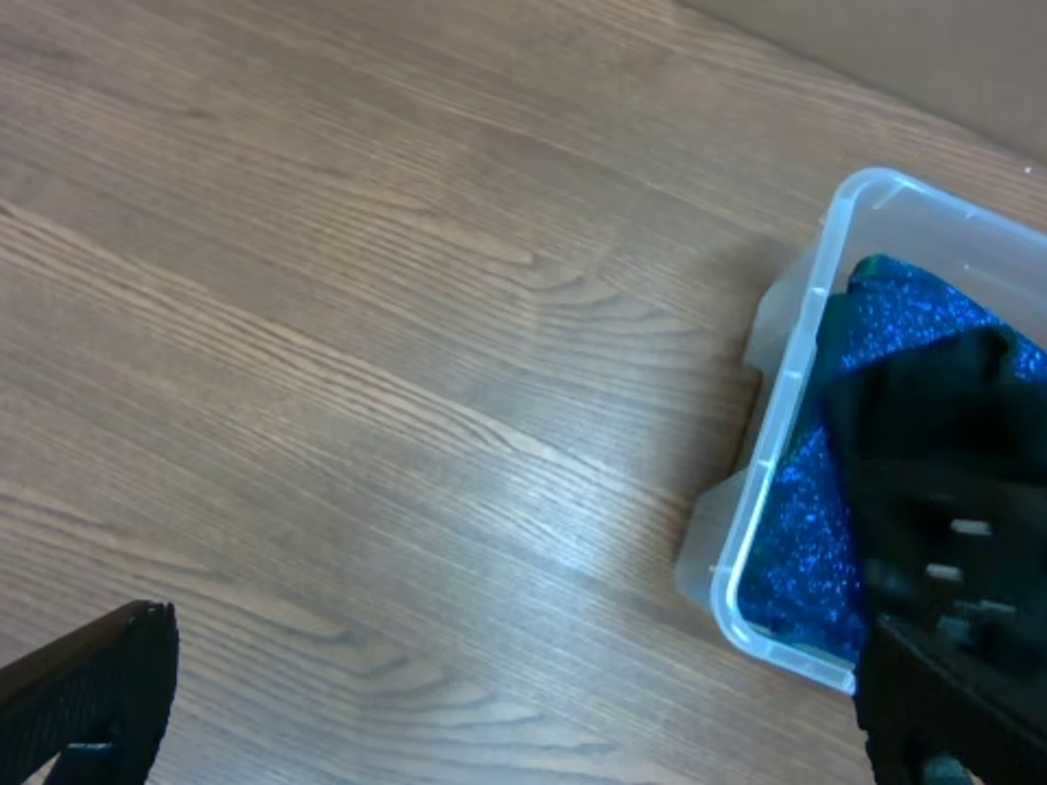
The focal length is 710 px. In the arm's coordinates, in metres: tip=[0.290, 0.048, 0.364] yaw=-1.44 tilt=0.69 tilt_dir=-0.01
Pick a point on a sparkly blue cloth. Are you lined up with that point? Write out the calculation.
Sparkly blue cloth: at (899, 308)
Where the gripper would land, going straight down: (443, 578)
Offset right in the image ≈ 0.246 m
Offset up in the image ≈ 0.149 m
Image right, in the arm's axes = (cos(yaw), sin(yaw)) = (cos(-1.44), sin(-1.44)) = (0.130, -0.991)
Image up, in the arm's axes = (-sin(yaw), cos(yaw)) = (0.991, 0.130)
Move = offset right · image right + offset up · image up = 0.246 · (0.130, -0.991) + 0.149 · (0.991, 0.130) = (0.180, -0.224) m
Target = tip + move = (0.290, 0.048) + (0.180, -0.224) = (0.470, -0.176) m
Distance to move = √(0.180² + (-0.224)²) = 0.287 m
Lined up (within 0.02 m)? 0.287 ≥ 0.02, so no
